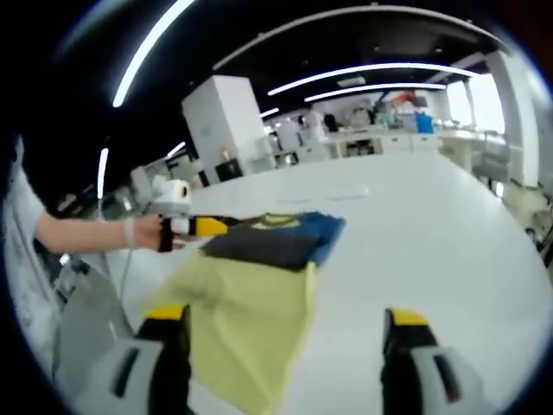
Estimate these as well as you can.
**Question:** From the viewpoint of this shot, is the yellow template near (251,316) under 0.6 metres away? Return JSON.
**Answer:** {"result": true}

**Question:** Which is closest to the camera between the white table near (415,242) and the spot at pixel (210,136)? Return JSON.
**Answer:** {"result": "white table near (415,242)"}

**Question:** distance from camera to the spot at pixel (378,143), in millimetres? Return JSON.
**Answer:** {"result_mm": 4082}

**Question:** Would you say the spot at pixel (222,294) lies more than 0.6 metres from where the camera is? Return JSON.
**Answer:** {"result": false}

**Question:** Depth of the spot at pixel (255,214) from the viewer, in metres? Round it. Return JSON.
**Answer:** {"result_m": 0.59}

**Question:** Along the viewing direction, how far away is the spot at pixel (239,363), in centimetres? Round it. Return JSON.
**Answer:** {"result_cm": 17}

